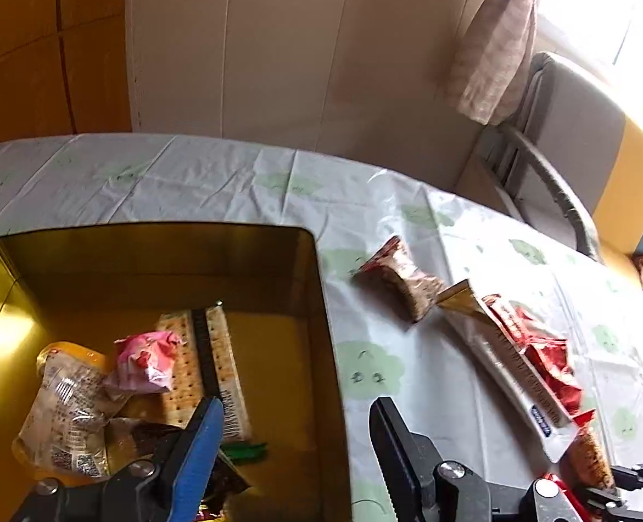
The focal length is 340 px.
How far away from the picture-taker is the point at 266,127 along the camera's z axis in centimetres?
128.2

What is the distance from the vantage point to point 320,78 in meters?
1.125

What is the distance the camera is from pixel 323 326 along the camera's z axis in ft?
0.617

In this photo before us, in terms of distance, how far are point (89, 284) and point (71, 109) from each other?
3.322 ft

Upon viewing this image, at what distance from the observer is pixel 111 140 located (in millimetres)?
395

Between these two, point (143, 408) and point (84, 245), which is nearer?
point (143, 408)

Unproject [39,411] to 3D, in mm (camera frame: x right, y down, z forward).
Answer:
(-150, 74, 118)

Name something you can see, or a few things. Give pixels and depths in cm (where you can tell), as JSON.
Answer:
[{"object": "clear wrapper", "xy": [70, 409]}, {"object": "gold tin", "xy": [325, 348], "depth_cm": 18.2}, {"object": "tablecloth", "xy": [199, 178], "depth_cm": 34.3}, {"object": "cracker pack", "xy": [214, 348], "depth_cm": 19.1}]

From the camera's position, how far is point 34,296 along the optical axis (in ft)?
0.679

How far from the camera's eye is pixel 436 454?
0.077 m

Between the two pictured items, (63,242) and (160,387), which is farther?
(63,242)

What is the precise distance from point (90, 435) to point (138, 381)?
0.044 m

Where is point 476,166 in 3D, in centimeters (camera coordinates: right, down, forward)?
(59.7, -38.1, 117.4)

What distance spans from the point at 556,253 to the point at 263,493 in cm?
48.6

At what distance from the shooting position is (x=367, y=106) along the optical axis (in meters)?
1.184

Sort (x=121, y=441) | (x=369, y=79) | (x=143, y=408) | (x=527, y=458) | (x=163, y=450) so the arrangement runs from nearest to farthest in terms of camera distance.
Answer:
1. (x=163, y=450)
2. (x=121, y=441)
3. (x=143, y=408)
4. (x=527, y=458)
5. (x=369, y=79)

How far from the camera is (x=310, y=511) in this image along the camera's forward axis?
0.147m

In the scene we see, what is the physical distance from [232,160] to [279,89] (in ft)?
3.144
